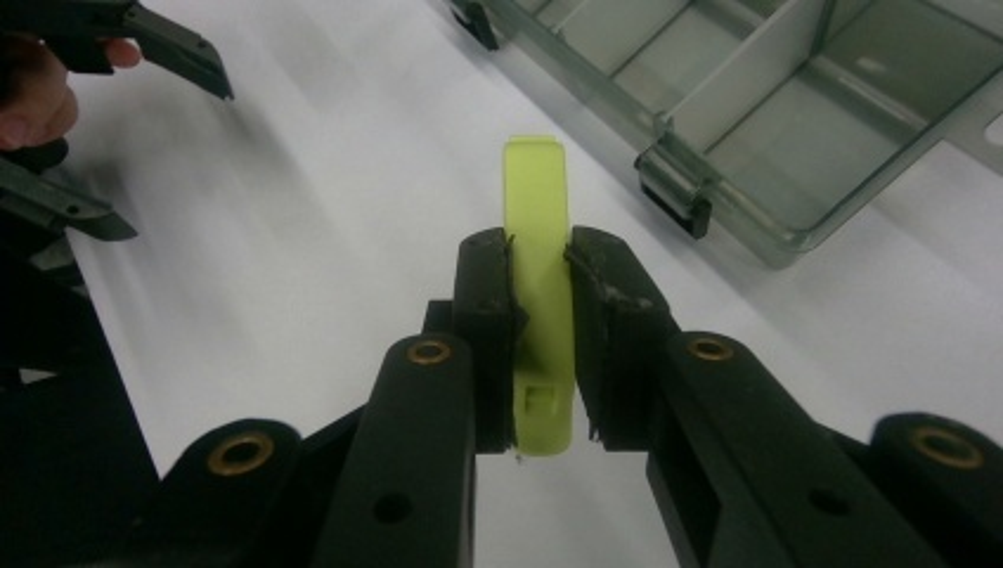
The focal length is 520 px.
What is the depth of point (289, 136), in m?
0.250
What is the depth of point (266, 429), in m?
0.061
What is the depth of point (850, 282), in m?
0.154
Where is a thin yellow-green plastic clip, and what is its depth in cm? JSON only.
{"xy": [533, 152], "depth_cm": 9.3}
